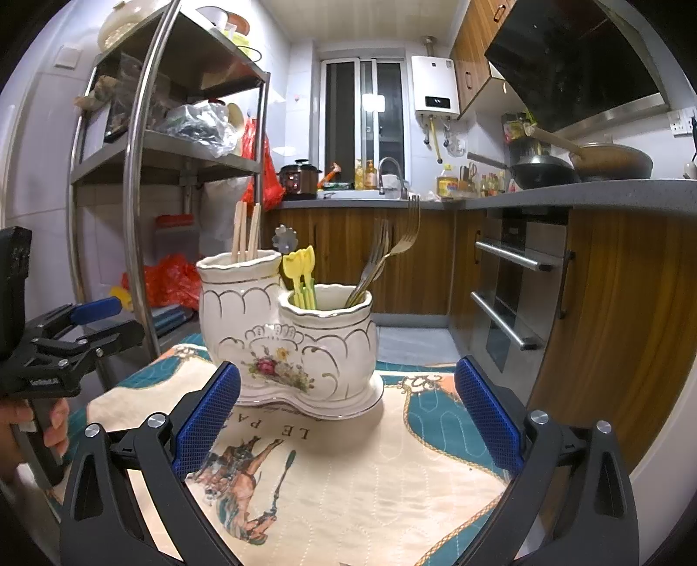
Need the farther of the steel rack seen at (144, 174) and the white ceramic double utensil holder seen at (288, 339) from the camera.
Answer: the steel rack
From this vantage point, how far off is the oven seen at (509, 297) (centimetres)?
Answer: about 75.9 cm
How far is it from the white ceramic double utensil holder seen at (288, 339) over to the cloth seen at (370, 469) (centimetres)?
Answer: about 12.8 cm
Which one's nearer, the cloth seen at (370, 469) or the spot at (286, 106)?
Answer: the cloth seen at (370, 469)
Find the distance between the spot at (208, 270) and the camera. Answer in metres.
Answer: about 0.204 m
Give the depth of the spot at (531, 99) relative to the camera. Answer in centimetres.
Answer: about 88.2 cm
